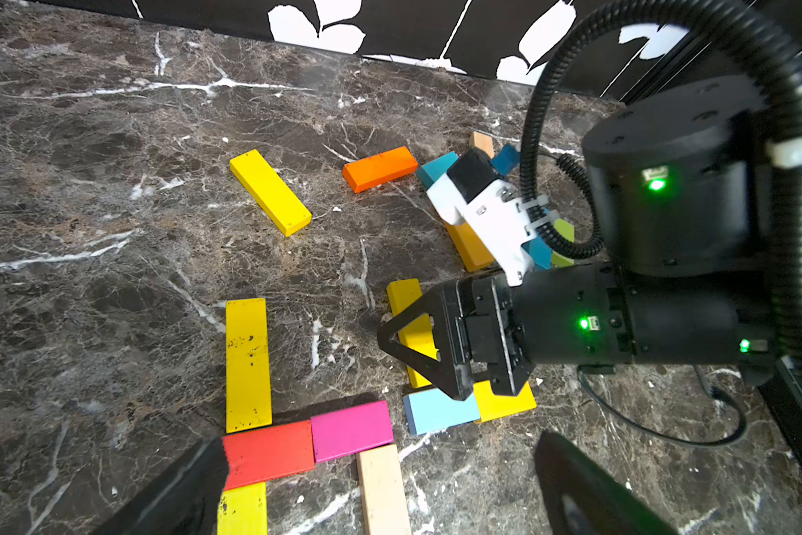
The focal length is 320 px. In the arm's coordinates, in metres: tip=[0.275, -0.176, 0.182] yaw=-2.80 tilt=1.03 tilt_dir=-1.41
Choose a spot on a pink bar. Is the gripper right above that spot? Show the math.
Pink bar: at (351, 430)
Spot straight below the gripper: (312, 460)
Gap right in the image: about 0.027 m
Gap up in the image: about 0.018 m
Image right, in the arm's axes = (cos(yaw), sin(yaw)) = (cos(-2.80), sin(-2.80)) = (-0.942, -0.335)
Image up, in the arm's axes = (-sin(yaw), cos(yaw)) = (0.335, -0.942)
Move = gap right * image right + gap up * image up = 0.027 * (-0.942, -0.335) + 0.018 * (0.335, -0.942) = (-0.019, -0.026) m
Goal = tip + move = (0.275, -0.176) + (-0.019, -0.026) = (0.256, -0.202) m
Distance to move = sqrt((-0.019)^2 + (-0.026)^2) = 0.032 m
Lined up (within 0.02 m)? 0.032 >= 0.02, so no
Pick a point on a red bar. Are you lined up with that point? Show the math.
Red bar: at (271, 452)
Spot straight below the gripper: (312, 460)
Gap right in the image: about -0.028 m
Gap up in the image: about 0.005 m
Image right, in the arm's axes = (cos(yaw), sin(yaw)) = (cos(-2.80), sin(-2.80)) = (-0.942, -0.335)
Image up, in the arm's axes = (-sin(yaw), cos(yaw)) = (0.335, -0.942)
Move = gap right * image right + gap up * image up = -0.028 * (-0.942, -0.335) + 0.005 * (0.335, -0.942) = (0.028, 0.005) m
Goal = tip + move = (0.275, -0.176) + (0.028, 0.005) = (0.303, -0.171) m
Distance to move = sqrt(0.028^2 + 0.005^2) = 0.028 m
Lined up (within 0.02 m)? 0.028 >= 0.02, so no
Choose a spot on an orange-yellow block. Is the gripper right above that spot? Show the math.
Orange-yellow block: at (370, 172)
Spot straight below the gripper: (312, 460)
Gap right in the image: about 0.037 m
Gap up in the image: about 0.263 m
Image right, in the arm's axes = (cos(yaw), sin(yaw)) = (cos(-2.80), sin(-2.80)) = (-0.942, -0.335)
Image up, in the arm's axes = (-sin(yaw), cos(yaw)) = (0.335, -0.942)
Move = gap right * image right + gap up * image up = 0.037 * (-0.942, -0.335) + 0.263 * (0.335, -0.942) = (0.053, -0.260) m
Goal = tip + move = (0.275, -0.176) + (0.053, -0.260) = (0.328, -0.436) m
Distance to move = sqrt(0.053^2 + (-0.260)^2) = 0.265 m
Lined up (within 0.02 m)? 0.265 >= 0.02, so no
